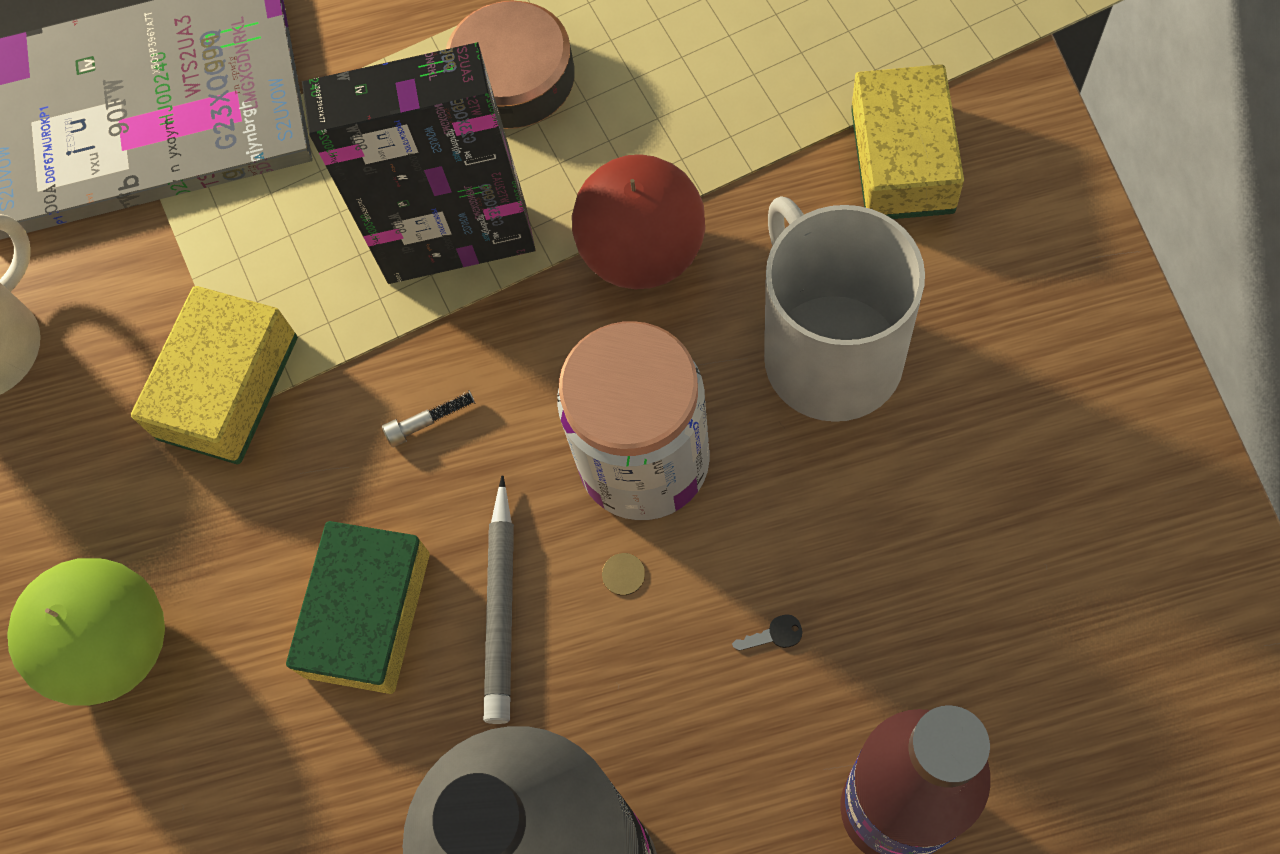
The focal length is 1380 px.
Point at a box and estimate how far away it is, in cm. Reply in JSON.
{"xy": [421, 161], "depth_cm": 78.4}
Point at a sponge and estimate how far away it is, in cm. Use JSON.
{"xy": [907, 141], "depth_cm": 86.6}
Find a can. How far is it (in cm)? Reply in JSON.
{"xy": [521, 58], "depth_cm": 91.8}
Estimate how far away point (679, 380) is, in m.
0.733
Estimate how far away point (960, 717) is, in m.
0.549
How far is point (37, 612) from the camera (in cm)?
75.9
